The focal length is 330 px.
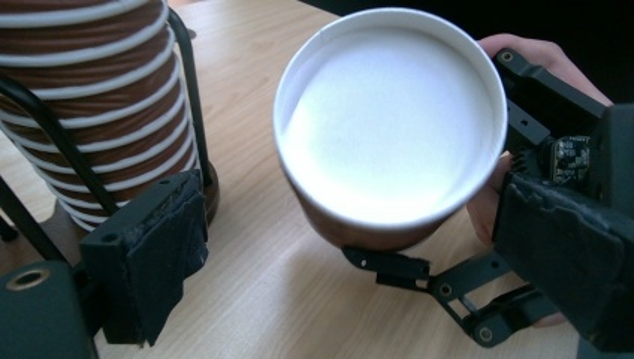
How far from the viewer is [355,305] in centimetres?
20.2

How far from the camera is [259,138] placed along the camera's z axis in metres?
0.307

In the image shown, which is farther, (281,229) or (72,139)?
(281,229)

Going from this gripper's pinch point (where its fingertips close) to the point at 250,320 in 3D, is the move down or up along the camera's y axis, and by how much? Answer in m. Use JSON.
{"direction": "down", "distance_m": 0.075}

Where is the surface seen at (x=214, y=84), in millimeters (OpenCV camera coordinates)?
(-115, -107, 363)

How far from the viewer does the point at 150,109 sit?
0.157 meters

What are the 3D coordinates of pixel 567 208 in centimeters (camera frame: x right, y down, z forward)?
(5.1, 0.6, 6.6)

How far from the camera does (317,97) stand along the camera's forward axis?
117mm

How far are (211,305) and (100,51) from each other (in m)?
0.144

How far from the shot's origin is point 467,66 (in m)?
0.109

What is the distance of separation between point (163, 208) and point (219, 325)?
134 mm

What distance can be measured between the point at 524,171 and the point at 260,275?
0.160 meters

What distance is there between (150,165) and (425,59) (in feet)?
0.478

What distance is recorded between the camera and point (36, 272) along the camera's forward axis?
0.197 feet

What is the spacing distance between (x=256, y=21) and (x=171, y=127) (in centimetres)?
39.5

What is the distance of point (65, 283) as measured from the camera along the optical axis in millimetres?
57

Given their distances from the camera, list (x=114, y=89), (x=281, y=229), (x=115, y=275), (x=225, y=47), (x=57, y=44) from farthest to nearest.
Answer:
(x=225, y=47) → (x=281, y=229) → (x=114, y=89) → (x=57, y=44) → (x=115, y=275)

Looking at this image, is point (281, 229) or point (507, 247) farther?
point (281, 229)

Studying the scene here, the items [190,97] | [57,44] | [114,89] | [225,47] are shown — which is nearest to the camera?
[57,44]

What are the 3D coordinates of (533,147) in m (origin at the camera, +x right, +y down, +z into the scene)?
(0.100, -0.015, 0.150)

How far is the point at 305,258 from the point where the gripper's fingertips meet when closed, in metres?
0.120

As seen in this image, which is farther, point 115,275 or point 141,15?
point 141,15

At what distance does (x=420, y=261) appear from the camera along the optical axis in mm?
145

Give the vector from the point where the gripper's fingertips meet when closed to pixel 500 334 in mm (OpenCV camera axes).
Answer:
(68, 58, 23)

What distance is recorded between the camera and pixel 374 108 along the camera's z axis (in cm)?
11.4

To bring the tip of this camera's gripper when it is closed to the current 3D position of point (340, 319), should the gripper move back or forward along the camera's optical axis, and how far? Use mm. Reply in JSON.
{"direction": "forward", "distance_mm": 82}

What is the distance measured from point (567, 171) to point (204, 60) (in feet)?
1.274
